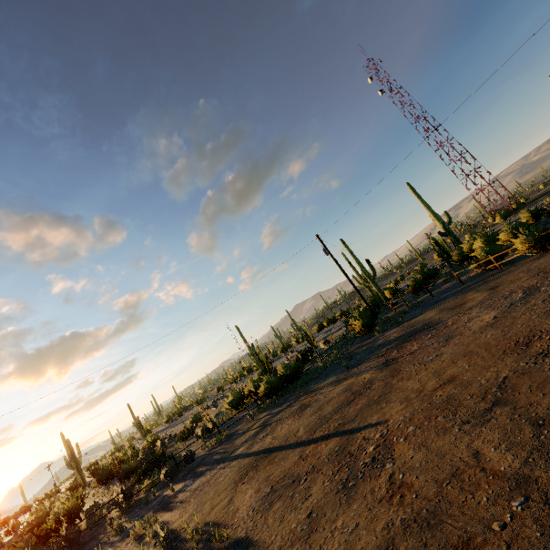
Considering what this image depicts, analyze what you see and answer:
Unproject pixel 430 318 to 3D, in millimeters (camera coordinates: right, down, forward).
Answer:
(7891, 2244, 15030)

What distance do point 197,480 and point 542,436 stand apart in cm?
1245

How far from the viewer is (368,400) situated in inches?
363

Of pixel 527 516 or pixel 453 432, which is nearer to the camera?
pixel 527 516

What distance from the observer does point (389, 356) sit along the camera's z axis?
41.5ft

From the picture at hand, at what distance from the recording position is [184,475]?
14308 millimetres

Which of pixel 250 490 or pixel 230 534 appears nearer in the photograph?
pixel 230 534

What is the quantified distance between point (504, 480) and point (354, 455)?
11.1 feet

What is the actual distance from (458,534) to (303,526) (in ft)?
9.37

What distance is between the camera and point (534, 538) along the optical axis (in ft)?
9.61

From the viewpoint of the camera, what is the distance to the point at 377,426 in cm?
708

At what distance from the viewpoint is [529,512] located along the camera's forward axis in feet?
10.4

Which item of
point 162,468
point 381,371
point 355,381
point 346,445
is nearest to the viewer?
point 346,445

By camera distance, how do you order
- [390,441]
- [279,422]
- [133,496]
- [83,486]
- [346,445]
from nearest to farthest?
[390,441] < [346,445] < [279,422] < [133,496] < [83,486]

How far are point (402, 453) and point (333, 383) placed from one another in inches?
339

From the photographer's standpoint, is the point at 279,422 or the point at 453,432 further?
the point at 279,422

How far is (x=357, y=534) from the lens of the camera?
4.32 m

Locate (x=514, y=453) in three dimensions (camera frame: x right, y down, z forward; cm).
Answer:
(315, 236, 393)

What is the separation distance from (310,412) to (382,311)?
18279mm

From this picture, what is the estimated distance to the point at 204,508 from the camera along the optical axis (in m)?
8.92

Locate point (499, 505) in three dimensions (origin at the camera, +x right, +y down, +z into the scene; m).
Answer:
(2.57, 2.66, 3.44)

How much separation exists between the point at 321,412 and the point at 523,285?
864cm

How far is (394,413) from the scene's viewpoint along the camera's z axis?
23.5 ft
